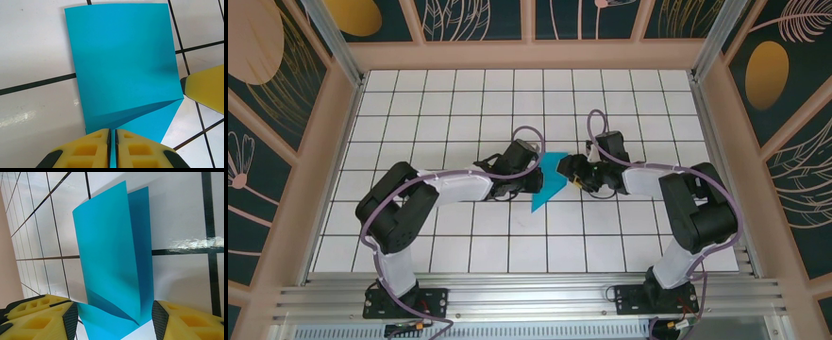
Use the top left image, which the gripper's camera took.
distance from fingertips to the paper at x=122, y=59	6 cm
